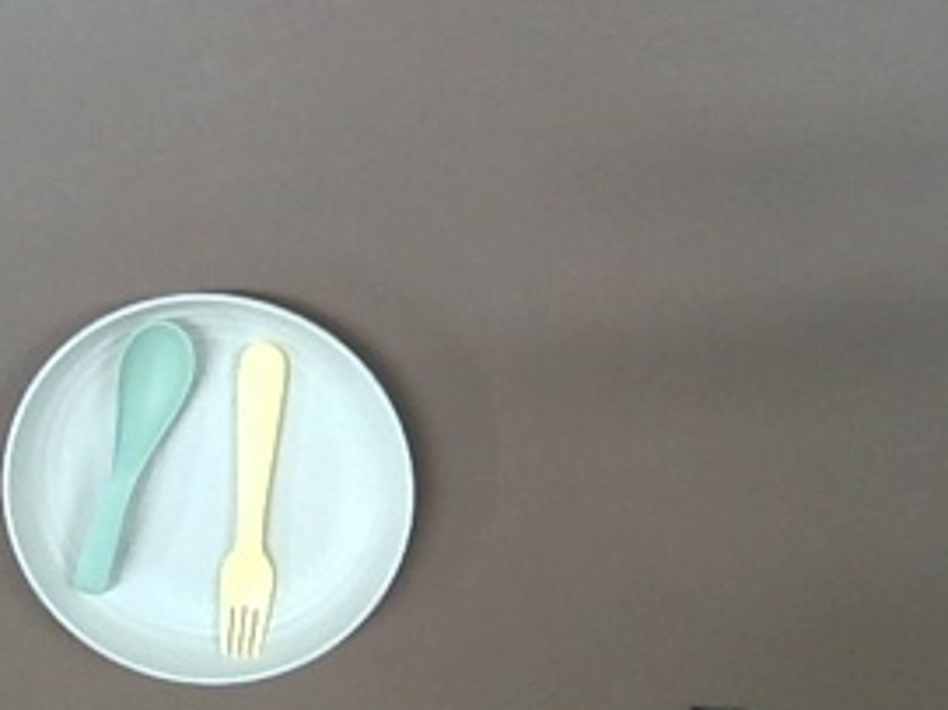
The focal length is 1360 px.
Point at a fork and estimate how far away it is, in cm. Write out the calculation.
Pixel: (264, 372)
Endpoints: (242, 656), (259, 342)
Size in the image = sqrt((259 - 242)^2 + (656 - 342)^2) = 314 px
Real size ≈ 16.4 cm
Depth = focal length * real size / size in the image = 1360 * 16.4 / 314 = 71.0 cm
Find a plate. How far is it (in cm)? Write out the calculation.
Pixel: (341, 512)
Endpoints: (5, 489), (411, 489)
Size in the image = 411 - 5 = 406 px
Real size ≈ 19.9 cm
Depth = focal length * real size / size in the image = 1360 * 19.9 / 406 = 66.7 cm
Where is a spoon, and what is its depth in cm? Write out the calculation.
Pixel: (162, 361)
Endpoints: (82, 593), (172, 324)
Size in the image = sqrt((172 - 82)^2 + (593 - 324)^2) = 284 px
Real size ≈ 14.6 cm
Depth = focal length * real size / size in the image = 1360 * 14.6 / 284 = 69.9 cm
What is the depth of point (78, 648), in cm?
69.7
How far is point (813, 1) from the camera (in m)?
0.638
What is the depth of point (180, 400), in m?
0.659
